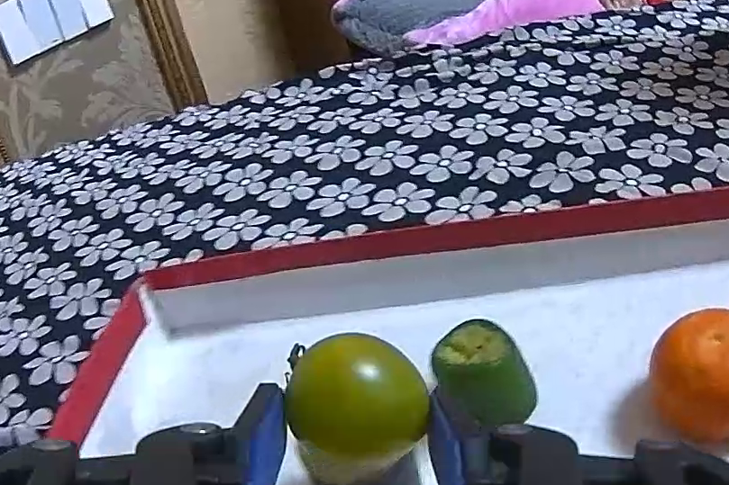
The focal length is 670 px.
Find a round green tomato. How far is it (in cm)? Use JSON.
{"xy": [358, 399], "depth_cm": 13.6}
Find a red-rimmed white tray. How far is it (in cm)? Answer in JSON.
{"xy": [583, 285], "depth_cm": 26.2}
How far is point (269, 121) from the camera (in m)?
0.497
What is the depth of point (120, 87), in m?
0.950
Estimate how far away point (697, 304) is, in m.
0.237
